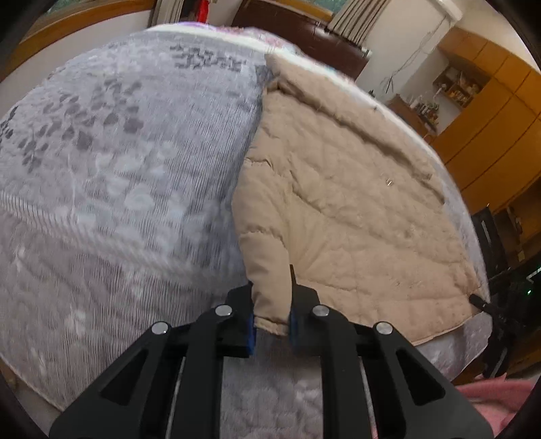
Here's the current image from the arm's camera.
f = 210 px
The distance between the lens and point (358,156) is 0.278 meters.
Checking point (207,67) against point (304,134), the farther from the camera turns out to be point (207,67).
Between point (402,244) and point (415,116), the greater distance from the camera belongs to point (415,116).
In the real scene, point (207,67) and point (358,156) are separated by 0.307 meters, point to point.
